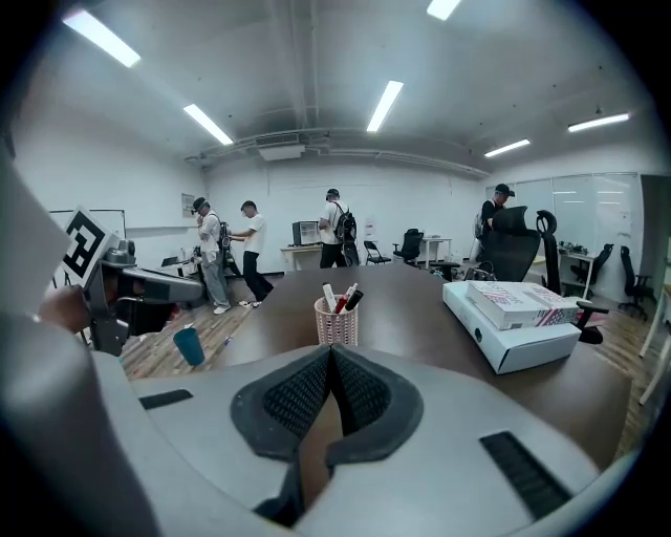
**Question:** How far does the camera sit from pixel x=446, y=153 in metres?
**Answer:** 3.12 meters

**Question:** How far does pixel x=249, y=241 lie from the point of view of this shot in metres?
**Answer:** 2.14 meters

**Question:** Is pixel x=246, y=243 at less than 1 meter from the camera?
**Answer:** no

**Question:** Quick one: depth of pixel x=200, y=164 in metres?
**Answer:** 2.92 meters

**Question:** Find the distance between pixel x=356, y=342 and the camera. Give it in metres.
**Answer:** 0.31 meters

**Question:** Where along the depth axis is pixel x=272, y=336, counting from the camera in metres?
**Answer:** 0.36 meters

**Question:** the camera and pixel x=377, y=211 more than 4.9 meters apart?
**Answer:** no

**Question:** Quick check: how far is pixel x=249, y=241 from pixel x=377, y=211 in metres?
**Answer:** 2.93 meters

